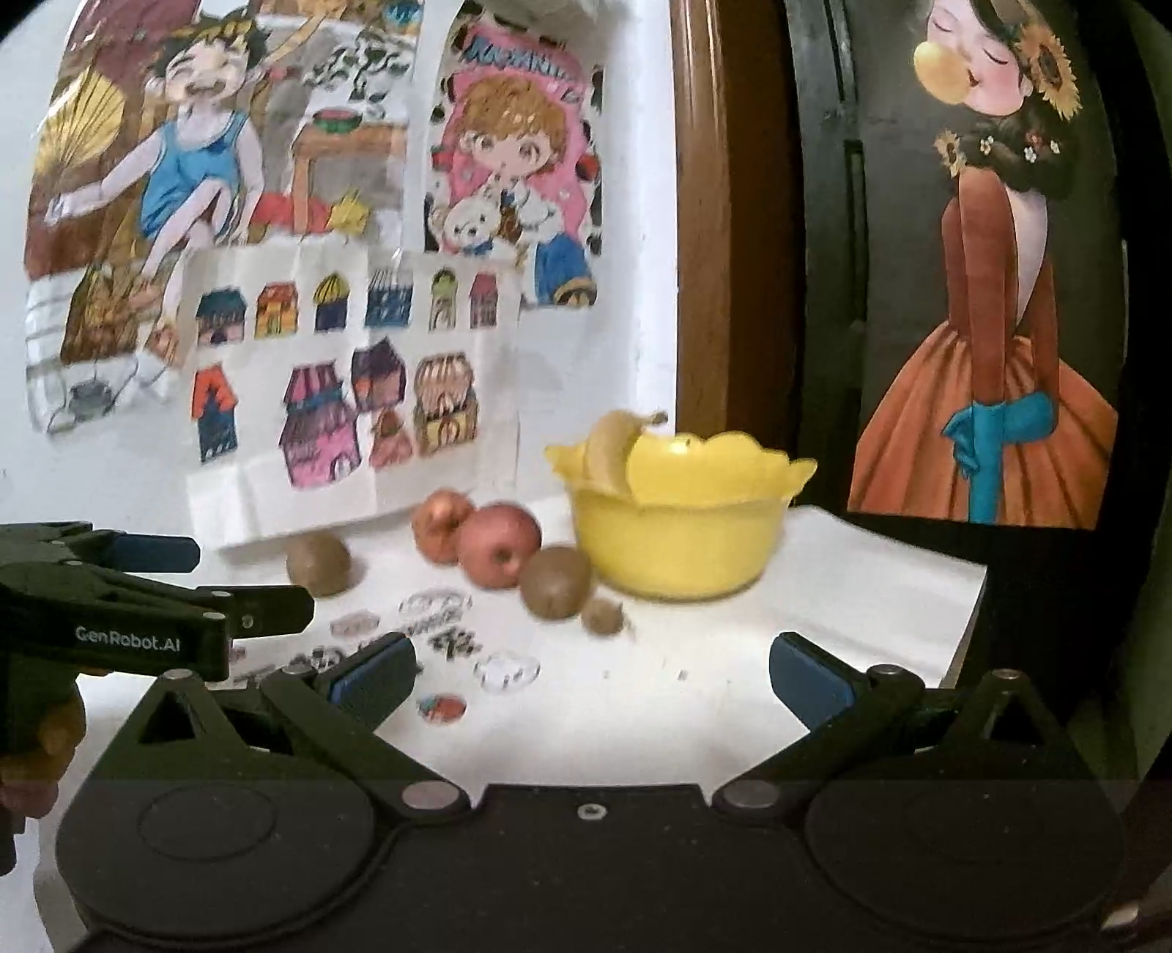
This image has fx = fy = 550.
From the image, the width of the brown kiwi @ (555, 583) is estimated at 0.054 m.
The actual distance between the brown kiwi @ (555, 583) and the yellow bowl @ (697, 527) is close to 0.109 m.
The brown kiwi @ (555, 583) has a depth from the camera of 0.393 m.
